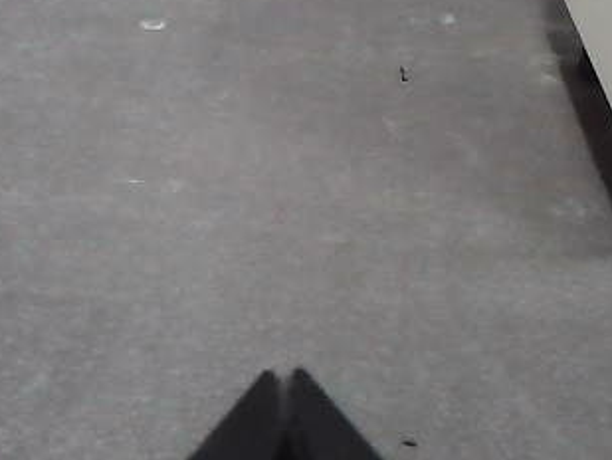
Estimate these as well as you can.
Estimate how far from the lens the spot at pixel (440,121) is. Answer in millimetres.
~434 mm
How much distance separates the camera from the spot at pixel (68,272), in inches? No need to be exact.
~13 in
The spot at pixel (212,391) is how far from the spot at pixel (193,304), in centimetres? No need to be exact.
~4 cm
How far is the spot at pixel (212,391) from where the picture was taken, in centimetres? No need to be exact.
~28 cm
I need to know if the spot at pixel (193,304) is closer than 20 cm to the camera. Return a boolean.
False
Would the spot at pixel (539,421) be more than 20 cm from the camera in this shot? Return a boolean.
True
